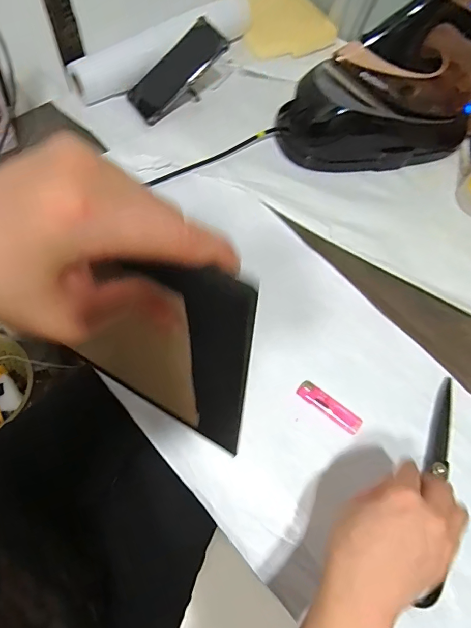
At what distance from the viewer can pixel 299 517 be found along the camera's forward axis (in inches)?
16.76

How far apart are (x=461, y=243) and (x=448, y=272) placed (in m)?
0.063

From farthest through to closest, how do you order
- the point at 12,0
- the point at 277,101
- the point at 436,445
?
the point at 277,101 > the point at 12,0 > the point at 436,445

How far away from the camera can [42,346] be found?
3.113 ft

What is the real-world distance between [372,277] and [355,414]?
0.694ft

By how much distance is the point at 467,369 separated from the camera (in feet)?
1.869

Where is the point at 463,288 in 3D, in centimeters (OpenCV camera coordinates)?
(29.3, -2.5, 62.6)

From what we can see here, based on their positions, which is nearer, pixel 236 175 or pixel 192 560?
pixel 192 560

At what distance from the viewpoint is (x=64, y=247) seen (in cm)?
14.7

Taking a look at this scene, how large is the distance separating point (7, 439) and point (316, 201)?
57.7 centimetres

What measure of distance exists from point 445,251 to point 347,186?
17.1cm

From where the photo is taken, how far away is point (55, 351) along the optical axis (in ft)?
3.160

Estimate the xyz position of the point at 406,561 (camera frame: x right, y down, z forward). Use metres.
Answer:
(0.121, 0.187, 0.315)

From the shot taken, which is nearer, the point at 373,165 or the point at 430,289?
the point at 430,289

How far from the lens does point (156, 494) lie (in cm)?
53.0

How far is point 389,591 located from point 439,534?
56 mm

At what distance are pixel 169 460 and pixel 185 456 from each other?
0.067 feet

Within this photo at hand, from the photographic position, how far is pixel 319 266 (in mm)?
599

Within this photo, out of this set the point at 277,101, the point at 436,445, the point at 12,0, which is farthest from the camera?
the point at 277,101

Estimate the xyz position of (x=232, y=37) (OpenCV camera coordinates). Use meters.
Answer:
(-0.023, -0.502, 0.820)

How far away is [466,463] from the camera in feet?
1.628

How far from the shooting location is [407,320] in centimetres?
59.5

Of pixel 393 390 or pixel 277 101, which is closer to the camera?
pixel 393 390
